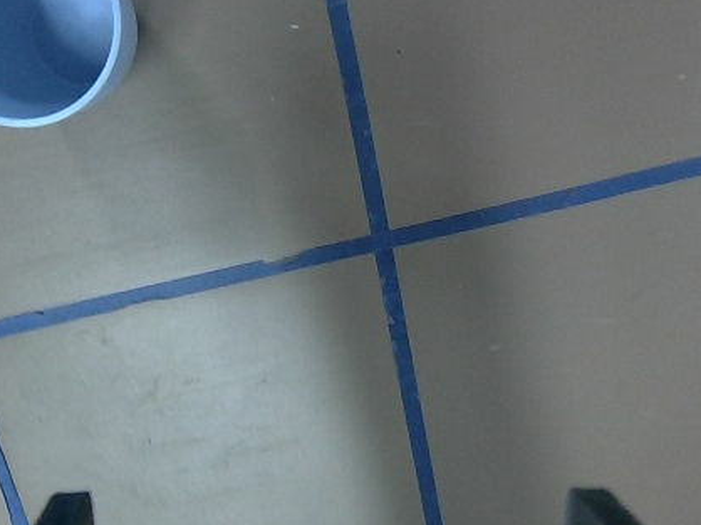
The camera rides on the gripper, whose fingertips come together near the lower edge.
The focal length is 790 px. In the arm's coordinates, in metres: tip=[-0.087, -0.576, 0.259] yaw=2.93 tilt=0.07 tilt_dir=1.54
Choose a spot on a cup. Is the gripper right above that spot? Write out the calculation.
Cup: pixel (17, 9)
Where the gripper would land: (298, 250)
Error right in the picture ≈ -0.128 m
Error up in the picture ≈ 0.119 m
Picture right, in the arm's axes = (cos(yaw), sin(yaw)) = (cos(2.93), sin(2.93)) = (-0.978, 0.210)
Picture up, in the arm's axes = (-sin(yaw), cos(yaw)) = (-0.210, -0.978)
Move = error right · picture right + error up · picture up = -0.128 · (-0.978, 0.210) + 0.119 · (-0.210, -0.978) = (0.100, -0.143) m
Goal = tip + move = (-0.087, -0.576) + (0.100, -0.143) = (0.013, -0.719) m
Distance to move = √(0.100² + (-0.143)²) = 0.174 m
Lined up (within 0.02 m)? 0.174 ≥ 0.02, so no
